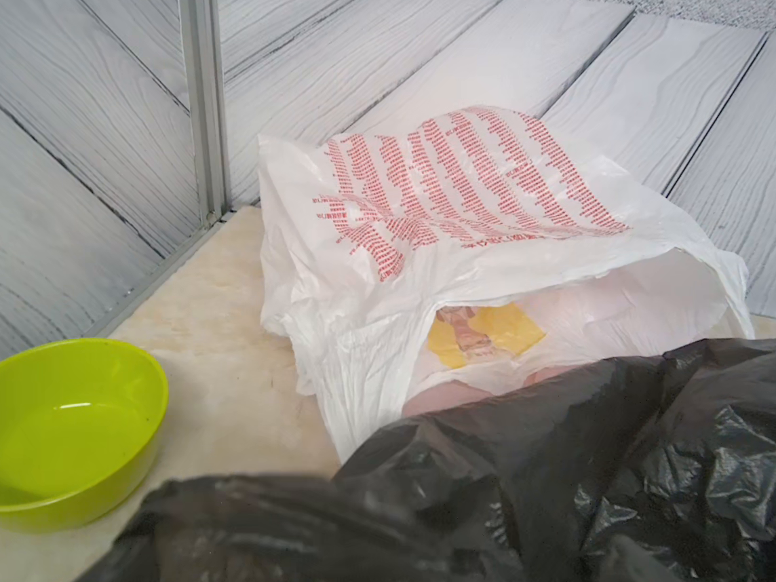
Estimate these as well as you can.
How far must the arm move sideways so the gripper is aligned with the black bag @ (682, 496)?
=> 14.9 centimeters right or so.
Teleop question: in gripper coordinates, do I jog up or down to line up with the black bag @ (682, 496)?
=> Go down.
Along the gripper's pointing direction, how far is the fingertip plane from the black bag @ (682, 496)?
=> Roughly 8.3 centimeters.
